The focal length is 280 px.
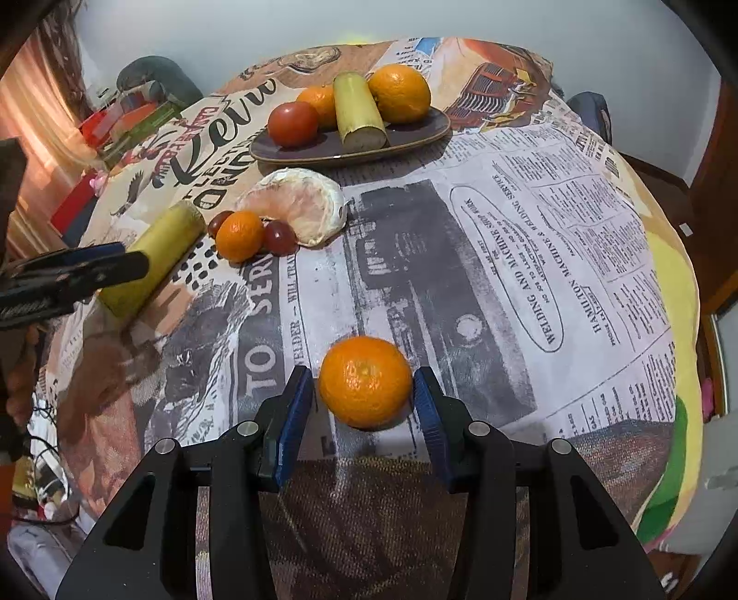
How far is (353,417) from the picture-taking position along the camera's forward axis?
0.101m

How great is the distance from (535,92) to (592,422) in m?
0.436

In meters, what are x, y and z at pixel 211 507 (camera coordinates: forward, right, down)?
(0.046, -0.034, 0.046)

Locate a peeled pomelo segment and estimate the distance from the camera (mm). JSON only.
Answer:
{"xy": [300, 210], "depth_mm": 176}

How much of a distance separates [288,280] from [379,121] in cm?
14.1

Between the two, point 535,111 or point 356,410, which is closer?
point 356,410

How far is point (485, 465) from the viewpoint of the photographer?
0.061 metres

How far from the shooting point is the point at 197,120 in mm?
371

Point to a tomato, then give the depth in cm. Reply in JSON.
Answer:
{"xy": [293, 123], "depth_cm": 21.7}

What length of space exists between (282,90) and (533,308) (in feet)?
1.612

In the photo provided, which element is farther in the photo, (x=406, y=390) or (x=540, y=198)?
(x=540, y=198)

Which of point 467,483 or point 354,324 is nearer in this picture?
point 467,483

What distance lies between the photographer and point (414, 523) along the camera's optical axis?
87 millimetres

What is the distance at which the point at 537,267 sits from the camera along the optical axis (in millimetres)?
137

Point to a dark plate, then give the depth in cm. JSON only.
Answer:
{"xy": [415, 132], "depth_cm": 23.3}

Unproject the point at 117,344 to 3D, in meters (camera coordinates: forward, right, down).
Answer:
(0.148, -0.174, 0.028)

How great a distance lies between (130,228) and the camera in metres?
0.237

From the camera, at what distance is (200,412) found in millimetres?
119

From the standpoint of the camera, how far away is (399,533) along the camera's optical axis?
8.4cm

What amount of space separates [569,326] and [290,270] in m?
0.156
